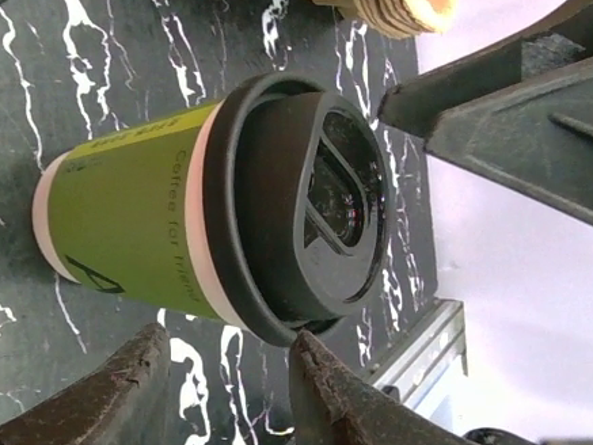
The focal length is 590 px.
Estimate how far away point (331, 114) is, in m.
0.179
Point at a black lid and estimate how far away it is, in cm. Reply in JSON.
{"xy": [296, 189], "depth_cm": 15.9}
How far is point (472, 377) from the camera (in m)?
0.680
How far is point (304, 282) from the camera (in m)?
0.165
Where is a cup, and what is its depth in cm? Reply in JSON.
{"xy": [209, 213], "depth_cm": 16.6}
